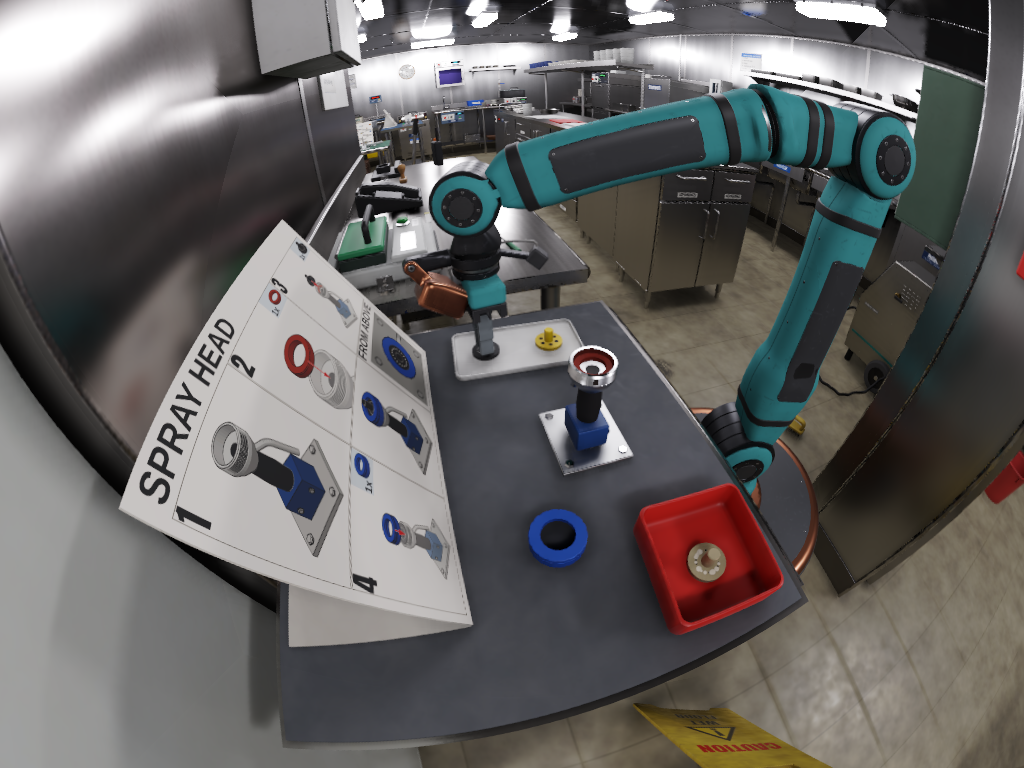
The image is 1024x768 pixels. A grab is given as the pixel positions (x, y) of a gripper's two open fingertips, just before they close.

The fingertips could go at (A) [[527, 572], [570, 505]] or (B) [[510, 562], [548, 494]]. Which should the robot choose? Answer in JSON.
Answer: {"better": "A", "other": "slips"}

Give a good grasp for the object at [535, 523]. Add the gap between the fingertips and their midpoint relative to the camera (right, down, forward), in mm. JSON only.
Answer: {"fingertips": [[518, 536], [595, 544]], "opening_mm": 79, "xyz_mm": [46, 160, 382]}

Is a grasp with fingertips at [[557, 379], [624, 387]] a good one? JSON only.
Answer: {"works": true}

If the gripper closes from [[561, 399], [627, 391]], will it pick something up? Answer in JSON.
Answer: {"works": true}

